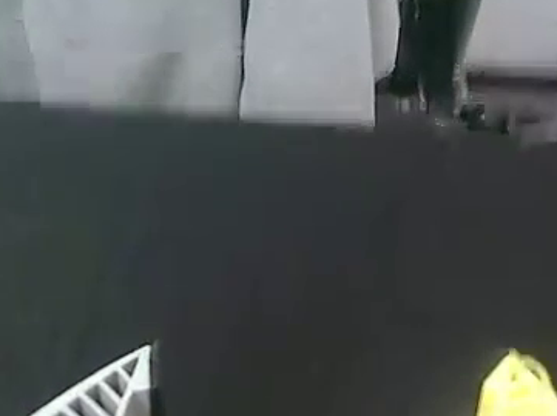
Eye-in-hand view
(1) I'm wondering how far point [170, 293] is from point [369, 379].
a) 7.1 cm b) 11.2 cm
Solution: b) 11.2 cm
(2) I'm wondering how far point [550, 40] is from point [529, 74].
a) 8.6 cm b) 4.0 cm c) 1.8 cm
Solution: a) 8.6 cm
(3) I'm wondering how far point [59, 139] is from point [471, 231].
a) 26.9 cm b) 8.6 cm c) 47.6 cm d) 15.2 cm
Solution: a) 26.9 cm
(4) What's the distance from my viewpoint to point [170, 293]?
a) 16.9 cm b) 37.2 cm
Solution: b) 37.2 cm
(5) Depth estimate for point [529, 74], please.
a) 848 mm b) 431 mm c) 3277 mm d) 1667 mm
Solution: d) 1667 mm
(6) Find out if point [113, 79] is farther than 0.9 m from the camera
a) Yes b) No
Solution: b) No
